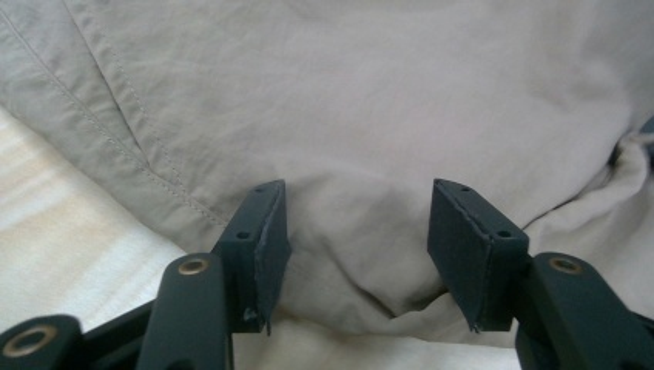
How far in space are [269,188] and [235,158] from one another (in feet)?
0.079

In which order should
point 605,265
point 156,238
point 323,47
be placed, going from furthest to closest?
point 323,47
point 605,265
point 156,238

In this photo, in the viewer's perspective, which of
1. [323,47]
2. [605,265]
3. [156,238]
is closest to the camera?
[156,238]

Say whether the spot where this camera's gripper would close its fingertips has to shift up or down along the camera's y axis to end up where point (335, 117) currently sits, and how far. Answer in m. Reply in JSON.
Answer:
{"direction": "up", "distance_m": 0.033}

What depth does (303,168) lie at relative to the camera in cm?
11.3

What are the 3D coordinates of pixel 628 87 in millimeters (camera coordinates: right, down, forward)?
(151, -49, 167)

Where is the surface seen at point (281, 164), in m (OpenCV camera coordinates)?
(-0.016, -0.007, 0.114)

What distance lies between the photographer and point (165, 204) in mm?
98

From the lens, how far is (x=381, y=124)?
0.132 m

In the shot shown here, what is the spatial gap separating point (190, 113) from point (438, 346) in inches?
4.35

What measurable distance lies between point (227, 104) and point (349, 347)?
0.302 feet

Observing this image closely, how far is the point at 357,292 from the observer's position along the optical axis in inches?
3.90

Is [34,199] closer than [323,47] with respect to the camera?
Yes

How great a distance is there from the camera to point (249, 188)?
0.108m

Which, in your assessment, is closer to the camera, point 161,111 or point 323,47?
point 161,111

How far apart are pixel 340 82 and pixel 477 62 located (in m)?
0.074

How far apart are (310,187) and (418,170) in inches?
1.67

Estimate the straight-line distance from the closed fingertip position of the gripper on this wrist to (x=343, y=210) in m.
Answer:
0.008

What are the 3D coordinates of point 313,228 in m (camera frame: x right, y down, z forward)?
(-0.004, 0.014, 0.105)

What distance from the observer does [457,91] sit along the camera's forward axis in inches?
5.87

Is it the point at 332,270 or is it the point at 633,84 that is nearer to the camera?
the point at 332,270

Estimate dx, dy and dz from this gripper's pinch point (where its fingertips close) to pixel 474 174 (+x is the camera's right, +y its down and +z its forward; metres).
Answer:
(0.046, -0.011, 0.014)

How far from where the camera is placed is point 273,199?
89 millimetres

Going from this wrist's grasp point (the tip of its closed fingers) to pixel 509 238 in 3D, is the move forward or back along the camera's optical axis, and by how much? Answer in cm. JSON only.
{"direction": "back", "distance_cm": 4.6}

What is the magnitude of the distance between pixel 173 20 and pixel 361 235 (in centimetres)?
11.7

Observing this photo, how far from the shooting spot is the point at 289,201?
10.8 centimetres

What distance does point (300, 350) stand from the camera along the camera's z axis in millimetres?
91
